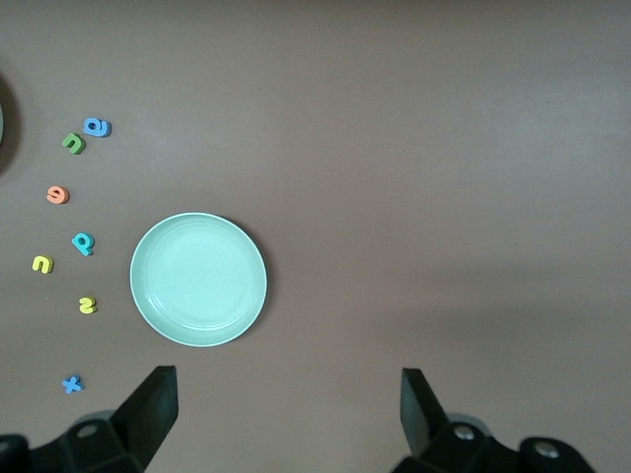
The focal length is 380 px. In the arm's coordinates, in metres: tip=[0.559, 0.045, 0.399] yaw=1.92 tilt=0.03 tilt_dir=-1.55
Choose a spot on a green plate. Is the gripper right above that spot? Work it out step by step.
Green plate: pixel (197, 278)
Where the gripper would land: (316, 249)
Gap right in the picture: about -0.179 m
Gap up in the picture: about -0.041 m
Picture right, in the arm's axes = (cos(yaw), sin(yaw)) = (cos(1.92), sin(1.92)) = (-0.342, 0.940)
Picture up, in the arm's axes = (-sin(yaw), cos(yaw)) = (-0.940, -0.342)
Move = gap right * picture right + gap up * picture up = -0.179 * (-0.342, 0.940) + (-0.041) * (-0.940, -0.342) = (0.100, -0.154) m
New position = tip + move = (0.559, 0.045) + (0.100, -0.154) = (0.659, -0.109) m
Length of the move = sqrt(0.100^2 + (-0.154)^2) = 0.184 m
Lined up (within 0.02 m)? 0.184 >= 0.02, so no
